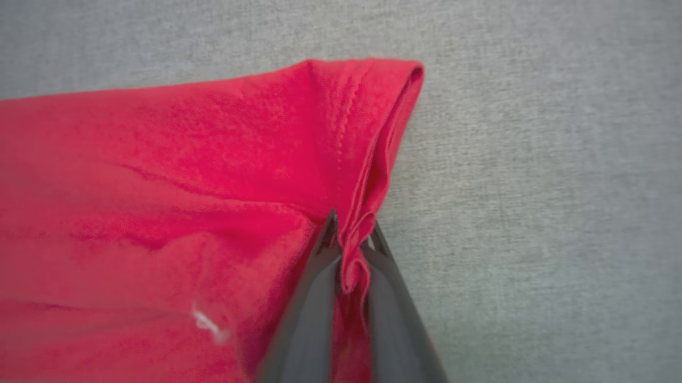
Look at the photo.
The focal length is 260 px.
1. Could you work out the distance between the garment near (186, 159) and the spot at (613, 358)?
192 mm
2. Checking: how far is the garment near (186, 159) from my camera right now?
111 mm
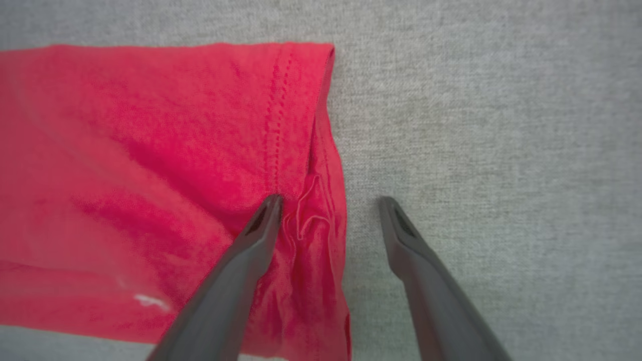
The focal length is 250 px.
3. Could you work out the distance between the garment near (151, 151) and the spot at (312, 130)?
74 mm
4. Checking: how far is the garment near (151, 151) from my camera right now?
109 mm
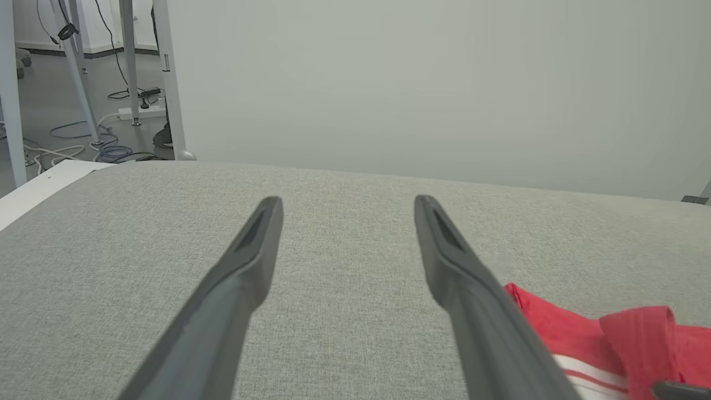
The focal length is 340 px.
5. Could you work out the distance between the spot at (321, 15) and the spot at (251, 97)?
218 mm
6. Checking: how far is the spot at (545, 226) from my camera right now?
424 mm
